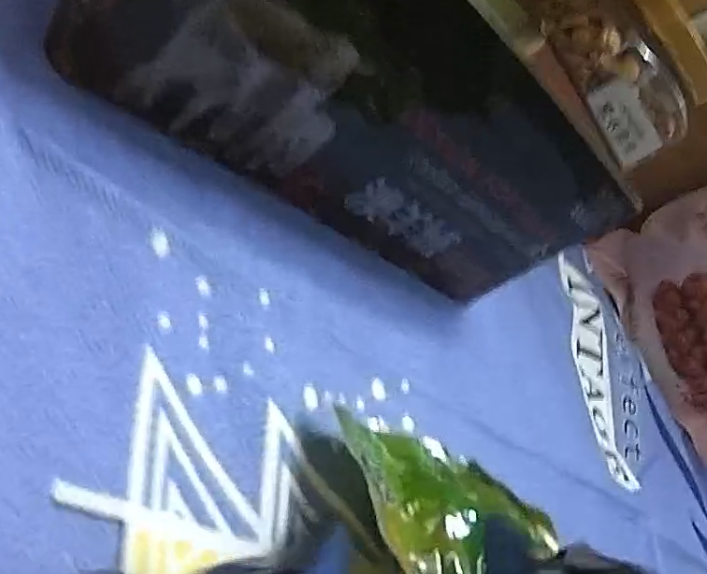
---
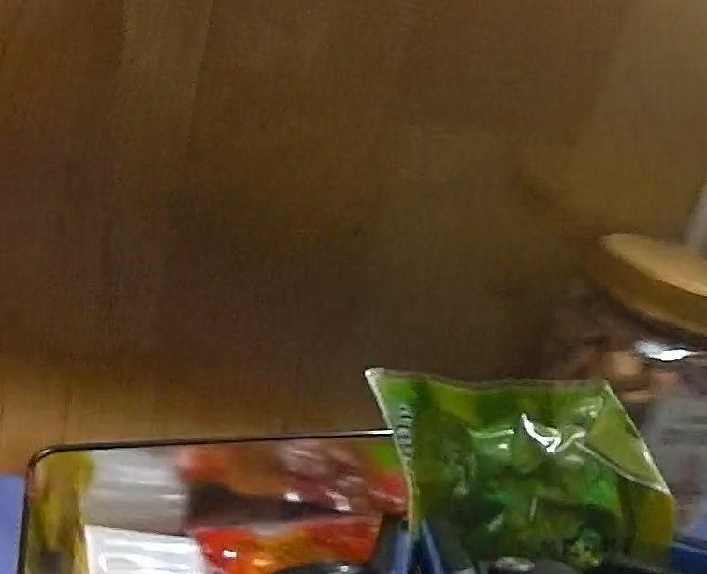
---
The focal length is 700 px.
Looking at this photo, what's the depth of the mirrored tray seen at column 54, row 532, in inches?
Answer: The camera is 7.3 in from the mirrored tray seen at column 54, row 532.
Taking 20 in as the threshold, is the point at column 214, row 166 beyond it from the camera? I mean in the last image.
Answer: No
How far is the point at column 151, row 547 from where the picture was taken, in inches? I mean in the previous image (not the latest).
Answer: Estimated at 4.7 in.
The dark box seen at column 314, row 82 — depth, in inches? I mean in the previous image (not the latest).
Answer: 6.8 in.
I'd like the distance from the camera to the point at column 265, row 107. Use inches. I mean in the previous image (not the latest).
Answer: The point at column 265, row 107 sits about 7.0 in away.
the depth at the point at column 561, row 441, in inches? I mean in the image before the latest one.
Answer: 12.0 in.
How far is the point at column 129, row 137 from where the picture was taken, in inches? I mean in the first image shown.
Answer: Roughly 6.5 in from the viewpoint.
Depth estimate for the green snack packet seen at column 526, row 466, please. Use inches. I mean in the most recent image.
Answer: It's 6.2 in away.
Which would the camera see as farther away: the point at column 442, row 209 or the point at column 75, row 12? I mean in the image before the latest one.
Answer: It's the point at column 442, row 209.
